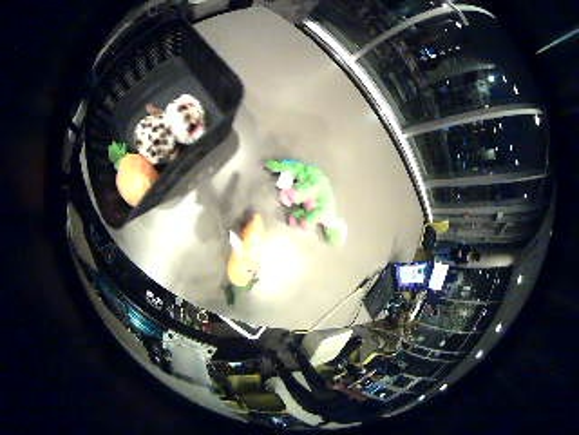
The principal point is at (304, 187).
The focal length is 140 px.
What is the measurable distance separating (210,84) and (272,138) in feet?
0.640

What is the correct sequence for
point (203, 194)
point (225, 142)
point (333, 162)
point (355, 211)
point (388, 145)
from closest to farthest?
point (203, 194)
point (225, 142)
point (333, 162)
point (355, 211)
point (388, 145)

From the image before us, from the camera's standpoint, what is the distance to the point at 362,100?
0.551 meters

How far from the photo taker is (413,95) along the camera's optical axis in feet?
7.419

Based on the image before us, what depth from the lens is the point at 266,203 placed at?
0.311 meters

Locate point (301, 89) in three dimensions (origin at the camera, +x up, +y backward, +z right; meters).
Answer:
(0.290, -0.378, -0.018)

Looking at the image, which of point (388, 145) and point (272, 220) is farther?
point (388, 145)

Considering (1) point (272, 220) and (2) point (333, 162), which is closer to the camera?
(1) point (272, 220)

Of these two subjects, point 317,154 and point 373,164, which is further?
point 373,164

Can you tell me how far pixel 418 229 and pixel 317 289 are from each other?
105.5cm

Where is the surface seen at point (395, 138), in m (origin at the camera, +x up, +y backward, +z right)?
(0.623, -1.702, 1.291)

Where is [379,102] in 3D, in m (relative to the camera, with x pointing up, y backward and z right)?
(1.046, -1.498, 0.957)

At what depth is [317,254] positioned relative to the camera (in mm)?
376

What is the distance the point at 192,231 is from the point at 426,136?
145.81 inches

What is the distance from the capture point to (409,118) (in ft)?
8.097

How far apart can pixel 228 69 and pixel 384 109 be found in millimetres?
1983

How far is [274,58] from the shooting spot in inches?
13.00

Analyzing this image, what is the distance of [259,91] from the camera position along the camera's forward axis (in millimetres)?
310

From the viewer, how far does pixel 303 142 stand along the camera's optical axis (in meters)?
0.374

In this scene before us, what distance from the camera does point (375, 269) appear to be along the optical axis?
0.539 meters

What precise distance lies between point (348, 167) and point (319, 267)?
0.344 m

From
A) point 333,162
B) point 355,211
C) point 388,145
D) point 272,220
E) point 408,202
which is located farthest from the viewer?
point 408,202

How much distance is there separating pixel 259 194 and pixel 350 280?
0.478 m
